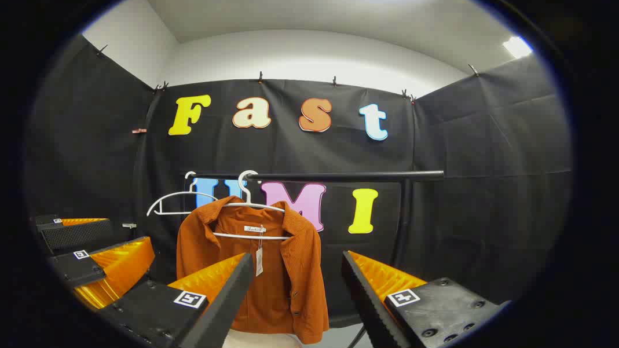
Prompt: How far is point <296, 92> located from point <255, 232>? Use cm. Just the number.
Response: 100.8

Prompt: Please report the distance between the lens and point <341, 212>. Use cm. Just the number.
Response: 99.2

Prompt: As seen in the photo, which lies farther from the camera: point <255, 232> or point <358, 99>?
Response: point <358, 99>

